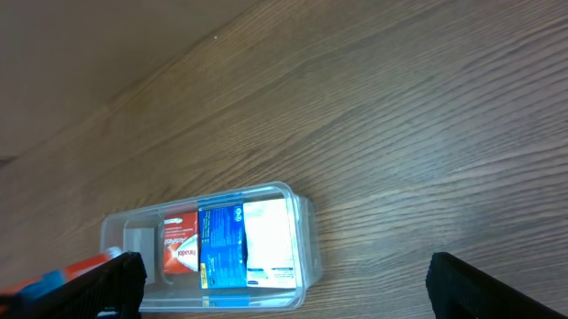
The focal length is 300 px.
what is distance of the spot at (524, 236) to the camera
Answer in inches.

11.9 in from the camera.

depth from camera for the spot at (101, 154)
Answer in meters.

It's 0.643 m away.

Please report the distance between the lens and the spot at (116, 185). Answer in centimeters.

Somewhere near 60.2 cm.

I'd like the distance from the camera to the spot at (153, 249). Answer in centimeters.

49.7 cm.

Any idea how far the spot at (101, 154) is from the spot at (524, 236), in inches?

~28.9 in

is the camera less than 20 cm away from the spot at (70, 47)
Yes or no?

no

